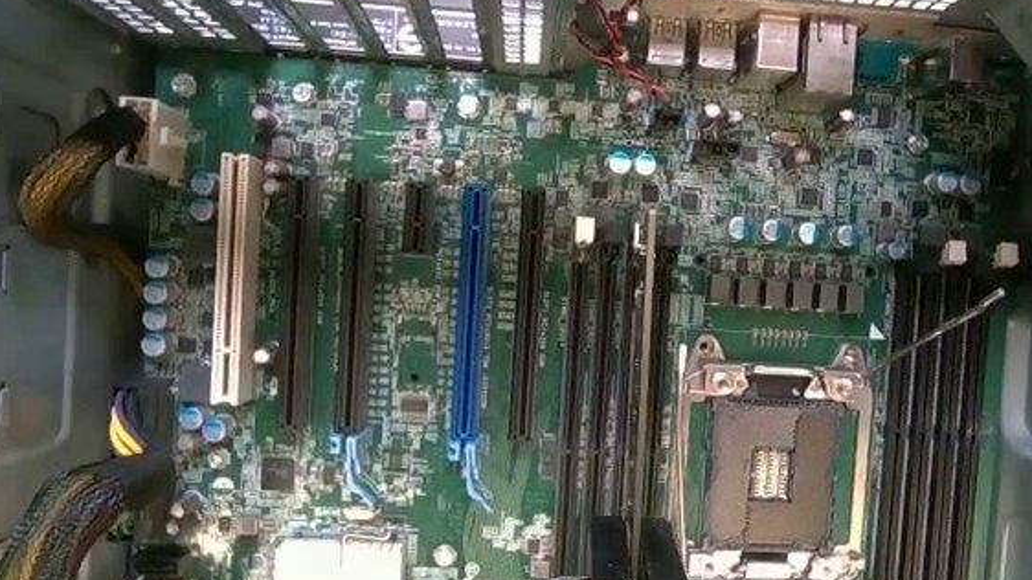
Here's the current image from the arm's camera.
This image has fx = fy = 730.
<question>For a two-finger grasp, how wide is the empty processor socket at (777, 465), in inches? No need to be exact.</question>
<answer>2 inches.</answer>
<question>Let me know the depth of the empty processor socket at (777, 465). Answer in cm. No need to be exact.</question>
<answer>27 centimetres.</answer>
